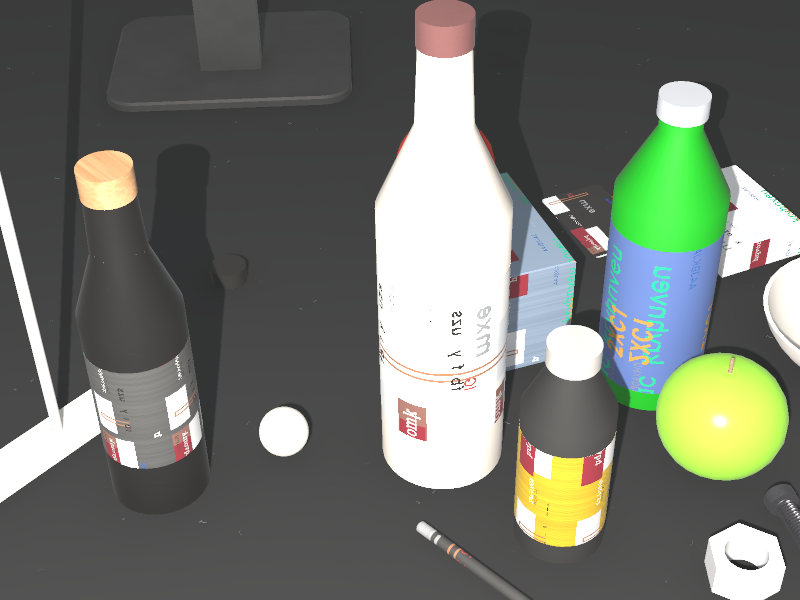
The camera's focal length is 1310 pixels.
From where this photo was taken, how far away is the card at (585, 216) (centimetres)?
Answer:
102.8 centimetres.
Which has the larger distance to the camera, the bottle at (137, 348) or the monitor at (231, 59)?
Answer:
The monitor.
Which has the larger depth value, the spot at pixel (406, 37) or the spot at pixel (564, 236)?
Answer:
The spot at pixel (406, 37).
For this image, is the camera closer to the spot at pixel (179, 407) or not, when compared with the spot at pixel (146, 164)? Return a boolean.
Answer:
True
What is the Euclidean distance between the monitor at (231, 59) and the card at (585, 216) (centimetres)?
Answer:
37.5 centimetres.
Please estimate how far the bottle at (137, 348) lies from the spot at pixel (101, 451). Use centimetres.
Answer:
15.1 centimetres.
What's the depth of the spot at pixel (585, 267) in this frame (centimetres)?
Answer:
97.8 centimetres.
